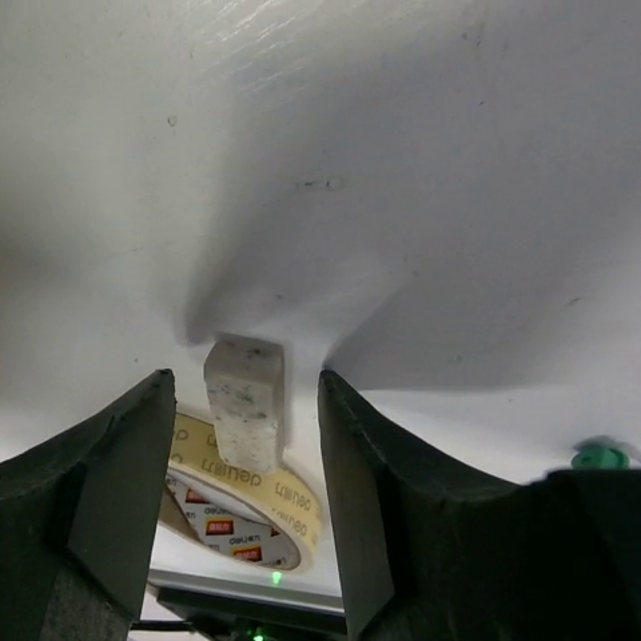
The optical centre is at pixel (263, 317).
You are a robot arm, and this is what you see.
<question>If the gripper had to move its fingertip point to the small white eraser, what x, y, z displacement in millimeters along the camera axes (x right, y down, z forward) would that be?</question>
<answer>[0, -5, -5]</answer>
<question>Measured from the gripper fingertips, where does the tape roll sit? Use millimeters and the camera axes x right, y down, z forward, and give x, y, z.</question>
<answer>[-10, 75, 99]</answer>
